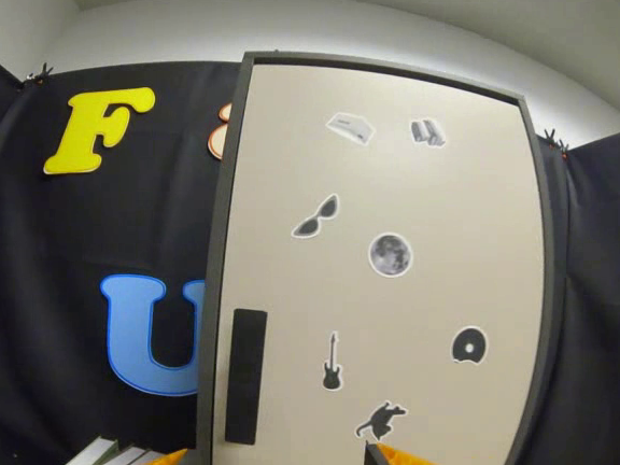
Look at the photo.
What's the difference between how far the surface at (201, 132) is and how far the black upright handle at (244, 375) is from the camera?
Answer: ~51.9 cm
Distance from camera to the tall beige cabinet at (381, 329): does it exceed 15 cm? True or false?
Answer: true
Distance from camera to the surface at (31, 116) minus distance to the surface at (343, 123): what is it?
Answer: ~36.4 cm
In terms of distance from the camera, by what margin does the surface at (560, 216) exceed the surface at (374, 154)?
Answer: ~55.0 cm
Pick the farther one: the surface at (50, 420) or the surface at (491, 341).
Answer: the surface at (50, 420)
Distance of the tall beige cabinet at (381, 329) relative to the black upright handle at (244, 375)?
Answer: ~14.0 cm
